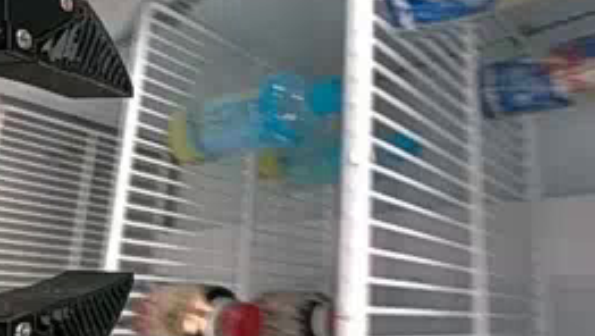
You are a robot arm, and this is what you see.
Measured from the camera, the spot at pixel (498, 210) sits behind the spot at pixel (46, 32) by 0.42 m.
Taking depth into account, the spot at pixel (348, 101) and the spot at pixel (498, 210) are 0.34 m apart.
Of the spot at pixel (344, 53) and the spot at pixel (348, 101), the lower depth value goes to the spot at pixel (348, 101).
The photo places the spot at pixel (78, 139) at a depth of 0.96 m.
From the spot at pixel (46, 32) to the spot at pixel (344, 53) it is 0.52 m.
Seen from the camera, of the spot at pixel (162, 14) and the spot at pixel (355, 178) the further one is the spot at pixel (162, 14).
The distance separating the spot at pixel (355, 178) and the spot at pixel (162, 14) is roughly 0.38 m.
